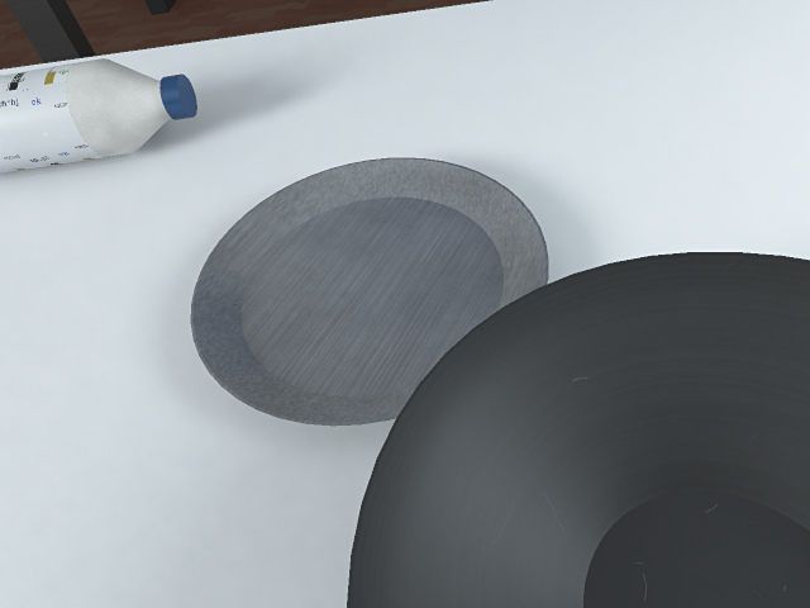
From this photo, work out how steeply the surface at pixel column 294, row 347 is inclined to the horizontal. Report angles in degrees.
0
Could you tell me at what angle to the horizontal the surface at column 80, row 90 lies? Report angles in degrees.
38
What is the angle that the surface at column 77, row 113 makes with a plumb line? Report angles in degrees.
27
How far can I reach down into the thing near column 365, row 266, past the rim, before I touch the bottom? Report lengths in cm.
1.3
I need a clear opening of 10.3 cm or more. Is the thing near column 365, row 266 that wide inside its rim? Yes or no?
yes
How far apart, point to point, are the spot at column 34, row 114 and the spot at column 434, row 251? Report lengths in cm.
29.9
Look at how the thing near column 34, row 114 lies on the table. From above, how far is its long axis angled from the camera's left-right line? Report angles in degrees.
1
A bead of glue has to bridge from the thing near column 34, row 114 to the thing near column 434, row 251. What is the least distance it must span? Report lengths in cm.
11.8
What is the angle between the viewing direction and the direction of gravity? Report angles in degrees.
42
